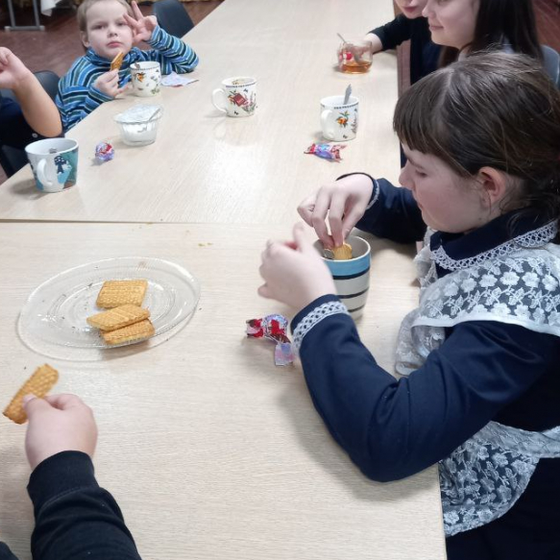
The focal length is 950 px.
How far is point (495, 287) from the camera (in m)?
1.12
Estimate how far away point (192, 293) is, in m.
1.41
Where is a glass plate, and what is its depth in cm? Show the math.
Location: (79, 300)
Opposite edges: (18, 327), (198, 284)
Size in pixels = √((198 - 18)² + (327 - 284)²) = 185 px
Real size ≈ 27.2 cm
Distance from the camera = focal length · real size / size in pixels = 950 · 27.2 / 185 = 139.7 cm
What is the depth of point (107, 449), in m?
1.14
